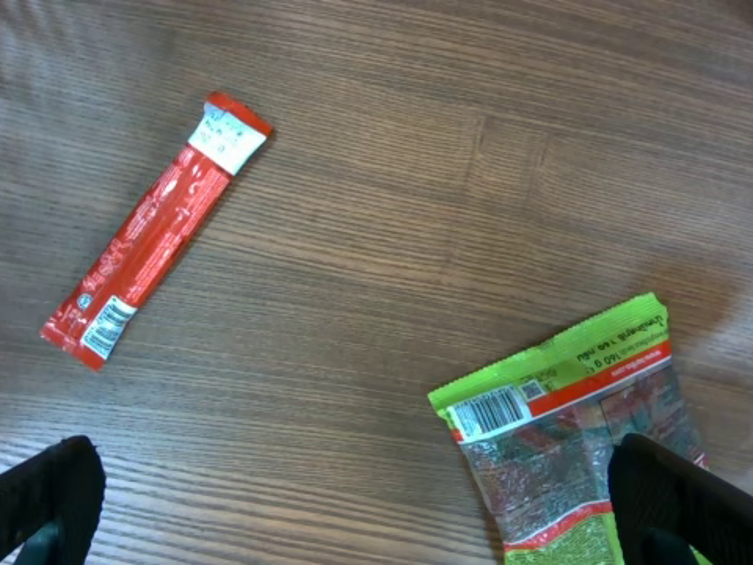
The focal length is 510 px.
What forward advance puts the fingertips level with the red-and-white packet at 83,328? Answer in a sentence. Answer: The approach depth from the fingertips to the red-and-white packet at 83,328 is about 14.7 cm.
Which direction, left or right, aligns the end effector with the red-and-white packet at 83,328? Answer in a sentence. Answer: To reach the red-and-white packet at 83,328, the hand has to go left.
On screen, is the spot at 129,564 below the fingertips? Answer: Yes.
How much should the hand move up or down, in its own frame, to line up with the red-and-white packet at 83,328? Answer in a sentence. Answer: For the arm to point straight at the red-and-white packet at 83,328, its up/down shift in the gripper's frame is 6.0 cm down.
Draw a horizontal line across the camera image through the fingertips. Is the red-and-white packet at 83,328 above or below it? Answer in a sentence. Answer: The red-and-white packet at 83,328 appears above the fingertips in the camera image.
